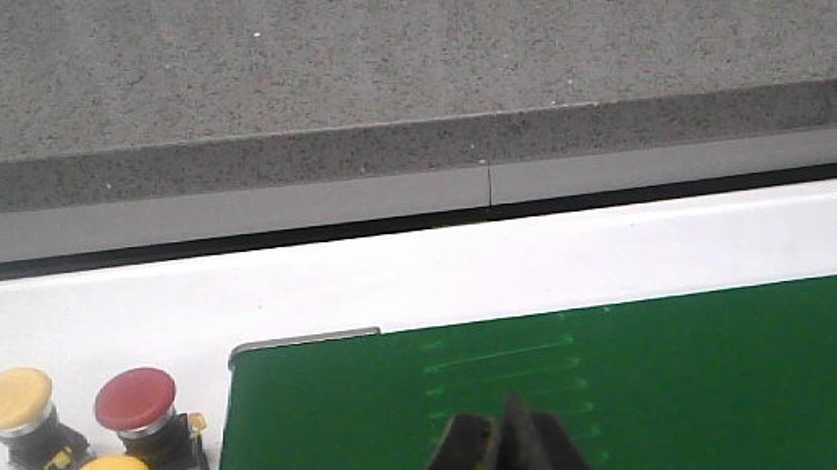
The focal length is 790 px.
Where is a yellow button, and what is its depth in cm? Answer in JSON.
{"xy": [16, 396], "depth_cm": 39.6}
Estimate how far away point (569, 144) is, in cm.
56.7
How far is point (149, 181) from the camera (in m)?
0.54
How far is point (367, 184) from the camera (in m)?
0.57
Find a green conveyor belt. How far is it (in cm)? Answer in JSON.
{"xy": [778, 409], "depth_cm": 38.1}
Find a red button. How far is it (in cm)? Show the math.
Pixel: (138, 396)
Edges: (96, 399), (173, 399)
Apparent span = 173 - 96 = 77 px
True span ≈ 3.7 cm
Depth = focal length * true span / apparent span = 790 * 3.7 / 77 = 38.0 cm
